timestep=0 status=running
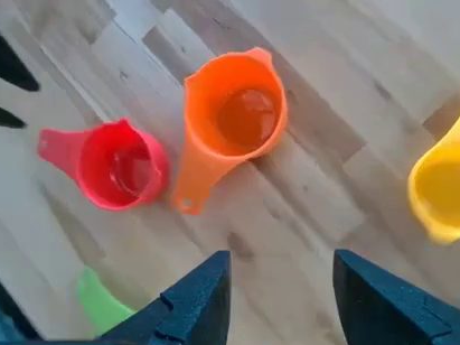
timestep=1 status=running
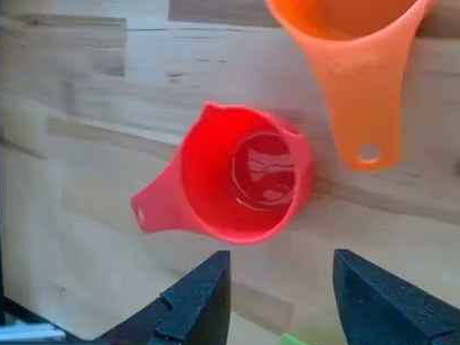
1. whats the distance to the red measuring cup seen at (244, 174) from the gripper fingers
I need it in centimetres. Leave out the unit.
15.2
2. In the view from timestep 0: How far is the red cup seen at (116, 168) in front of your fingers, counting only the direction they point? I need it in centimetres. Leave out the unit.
26.8
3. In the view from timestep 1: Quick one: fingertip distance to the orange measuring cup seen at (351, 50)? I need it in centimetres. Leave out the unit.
10.5
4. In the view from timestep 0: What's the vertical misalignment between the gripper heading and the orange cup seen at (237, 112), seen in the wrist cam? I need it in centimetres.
up: 1.5
